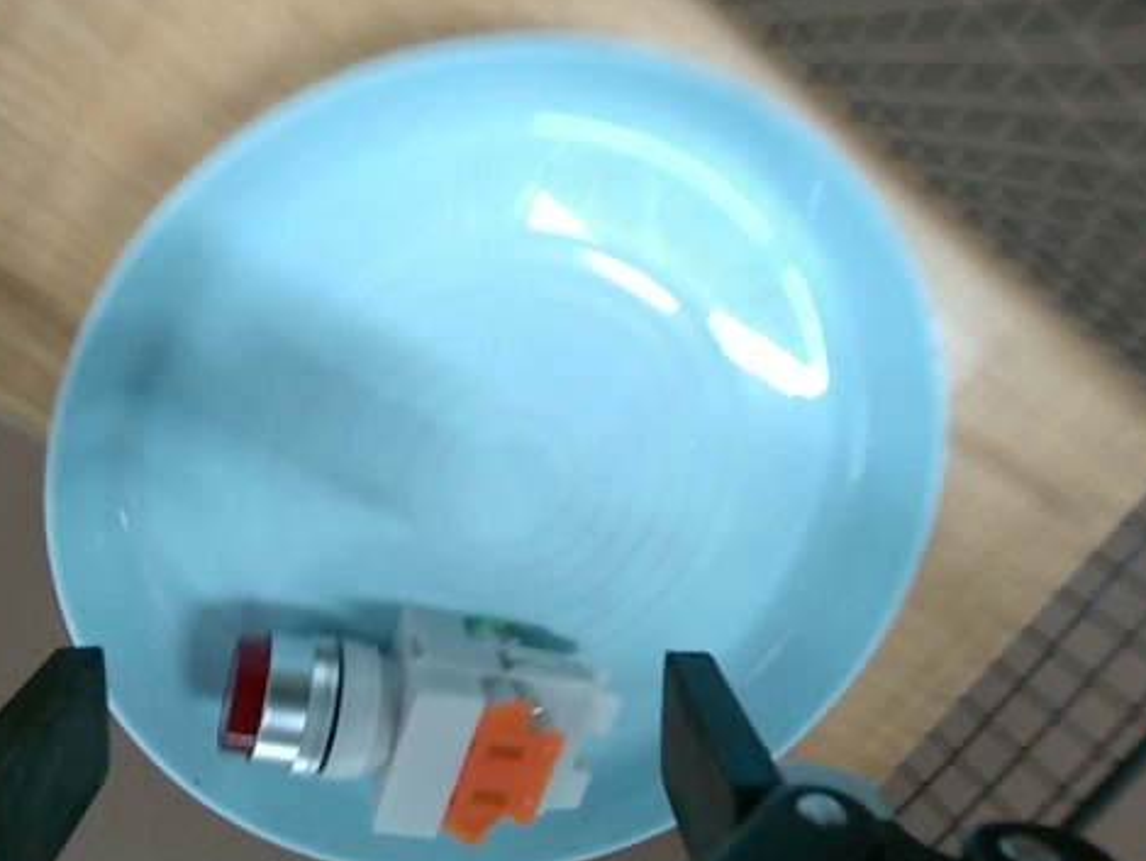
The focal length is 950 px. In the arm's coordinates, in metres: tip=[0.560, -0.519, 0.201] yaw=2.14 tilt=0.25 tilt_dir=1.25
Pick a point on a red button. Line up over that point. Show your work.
Red button: pixel (401, 715)
Going straight down, the gripper lands at: (360, 558)
Gap right in the image ≈ 0.006 m
Gap up in the image ≈ -0.028 m
Image right, in the arm's axes = (cos(yaw), sin(yaw)) = (cos(2.14), sin(2.14)) = (-0.539, 0.842)
Image up, in the arm's axes = (-sin(yaw), cos(yaw)) = (-0.842, -0.539)
Move = gap right · image right + gap up · image up = 0.006 · (-0.539, 0.842) + (-0.028) · (-0.842, -0.539) = (0.020, 0.020) m
Goal = tip + move = (0.560, -0.519) + (0.020, 0.020) = (0.580, -0.499) m
Length of the move = √(0.020² + 0.020²) = 0.028 m
Lined up before moving (within 0.02 m)? 0.028 ≥ 0.02, so no
